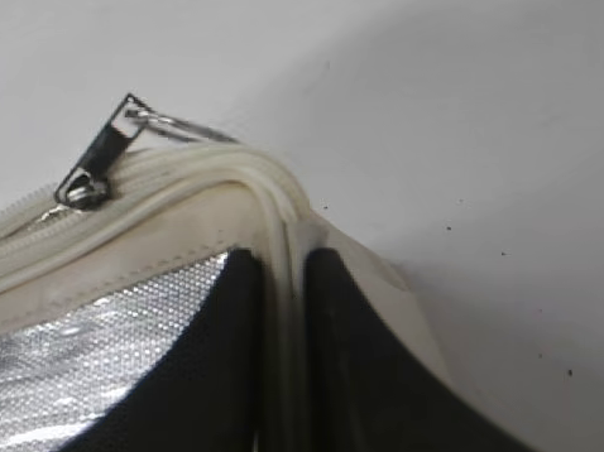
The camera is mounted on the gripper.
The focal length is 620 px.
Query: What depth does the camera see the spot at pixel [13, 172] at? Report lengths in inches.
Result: 11.7 inches
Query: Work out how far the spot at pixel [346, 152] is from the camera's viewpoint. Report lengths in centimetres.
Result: 21.8 centimetres
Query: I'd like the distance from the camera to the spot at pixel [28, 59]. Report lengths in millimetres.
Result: 304 millimetres
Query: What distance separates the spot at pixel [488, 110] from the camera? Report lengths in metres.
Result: 0.201 metres
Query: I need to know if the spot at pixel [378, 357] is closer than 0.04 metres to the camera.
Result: No
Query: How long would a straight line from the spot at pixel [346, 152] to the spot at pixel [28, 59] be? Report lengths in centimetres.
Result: 18.4 centimetres
